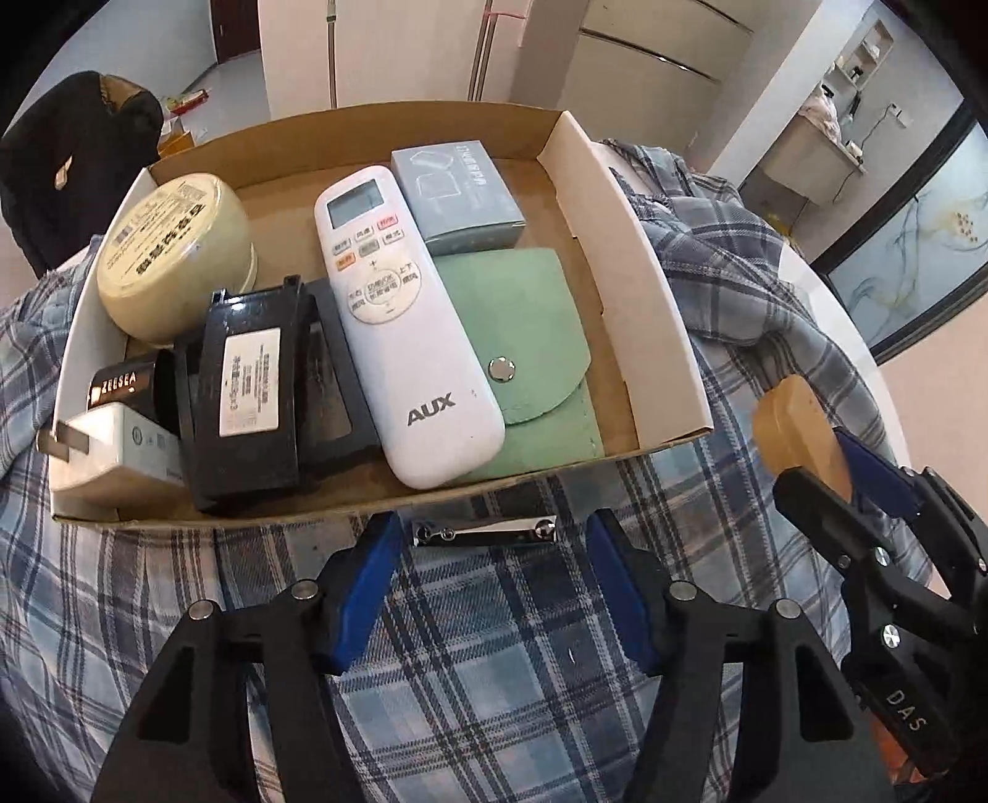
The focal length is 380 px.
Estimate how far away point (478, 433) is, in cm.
11.8
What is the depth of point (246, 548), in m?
0.110
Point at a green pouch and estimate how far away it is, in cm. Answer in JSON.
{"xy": [525, 344], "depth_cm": 14.5}
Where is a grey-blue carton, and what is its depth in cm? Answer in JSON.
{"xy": [454, 191], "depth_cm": 14.4}
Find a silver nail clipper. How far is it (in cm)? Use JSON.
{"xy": [485, 530], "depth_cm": 12.5}
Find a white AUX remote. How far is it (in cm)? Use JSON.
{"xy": [402, 327], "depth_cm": 12.4}
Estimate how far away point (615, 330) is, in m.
0.158
